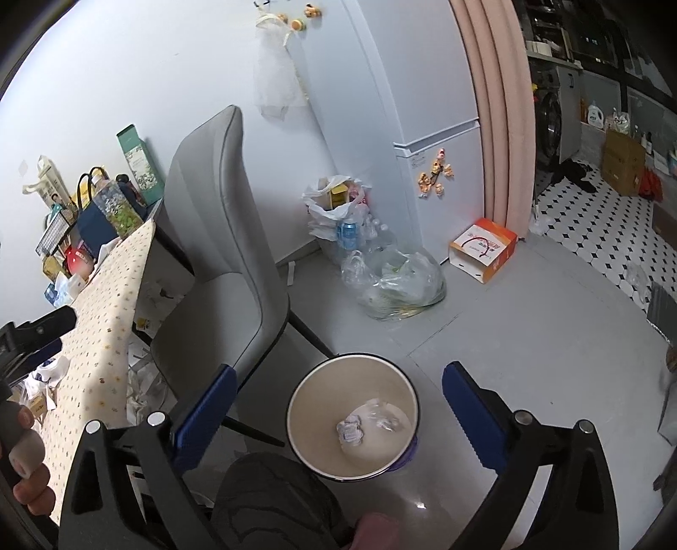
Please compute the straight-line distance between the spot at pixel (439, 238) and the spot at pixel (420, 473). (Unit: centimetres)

That's roughly 86.1 centimetres.

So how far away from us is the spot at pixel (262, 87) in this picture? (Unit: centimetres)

79.7 centimetres, roughly.

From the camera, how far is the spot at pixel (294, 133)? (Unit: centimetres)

About 100.5 centimetres.

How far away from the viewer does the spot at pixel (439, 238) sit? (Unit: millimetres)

Around 987 millimetres.

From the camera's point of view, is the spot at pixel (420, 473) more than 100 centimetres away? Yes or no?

No.

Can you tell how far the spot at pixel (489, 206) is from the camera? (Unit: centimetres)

Approximately 102.0 centimetres.

